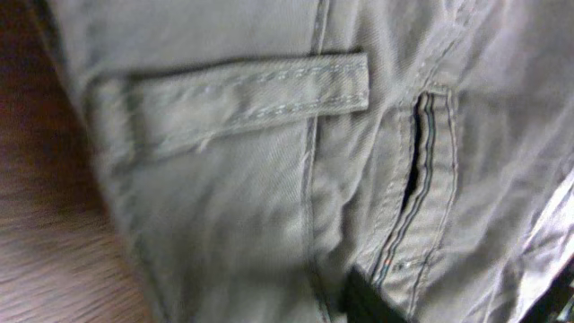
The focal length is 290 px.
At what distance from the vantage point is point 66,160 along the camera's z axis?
0.218 ft

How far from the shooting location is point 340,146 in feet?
0.344

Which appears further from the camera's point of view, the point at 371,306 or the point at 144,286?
the point at 144,286

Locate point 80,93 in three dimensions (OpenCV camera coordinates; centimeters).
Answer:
(-4.5, -1.5, 6.2)

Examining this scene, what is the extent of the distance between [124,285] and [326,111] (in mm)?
81

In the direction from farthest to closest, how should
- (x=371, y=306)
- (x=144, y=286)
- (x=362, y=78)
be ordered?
(x=362, y=78), (x=144, y=286), (x=371, y=306)

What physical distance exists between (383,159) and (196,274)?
0.082m

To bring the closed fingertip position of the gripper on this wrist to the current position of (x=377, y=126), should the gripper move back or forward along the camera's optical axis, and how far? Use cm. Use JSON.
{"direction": "forward", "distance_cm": 1.8}

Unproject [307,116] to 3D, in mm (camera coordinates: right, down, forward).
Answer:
(6, -15, 95)

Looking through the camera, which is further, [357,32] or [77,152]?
[357,32]

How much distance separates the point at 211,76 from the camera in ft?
0.249

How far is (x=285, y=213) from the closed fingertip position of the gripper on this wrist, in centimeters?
1.7

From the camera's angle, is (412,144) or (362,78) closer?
(362,78)

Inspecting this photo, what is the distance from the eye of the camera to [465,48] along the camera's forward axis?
5.53 inches

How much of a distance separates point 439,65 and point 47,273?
157 millimetres

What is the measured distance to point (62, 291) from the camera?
0.074 m

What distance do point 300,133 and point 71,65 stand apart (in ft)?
0.201

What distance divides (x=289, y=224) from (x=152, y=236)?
0.138 ft

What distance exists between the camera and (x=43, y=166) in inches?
2.53

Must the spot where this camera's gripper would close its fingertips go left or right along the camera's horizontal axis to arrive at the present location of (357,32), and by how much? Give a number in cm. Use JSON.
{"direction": "right", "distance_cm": 2.5}

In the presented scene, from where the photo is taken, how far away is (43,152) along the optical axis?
64 millimetres

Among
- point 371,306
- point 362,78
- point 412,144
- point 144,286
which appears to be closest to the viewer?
point 371,306

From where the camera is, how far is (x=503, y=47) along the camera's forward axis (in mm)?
162

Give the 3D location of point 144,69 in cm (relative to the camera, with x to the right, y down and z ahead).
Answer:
(-3.3, -2.2, 6.8)

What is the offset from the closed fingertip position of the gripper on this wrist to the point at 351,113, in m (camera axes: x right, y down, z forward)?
(0.023, -0.051, 0.009)

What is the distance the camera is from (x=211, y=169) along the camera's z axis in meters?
0.083

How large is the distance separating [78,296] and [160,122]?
0.052m
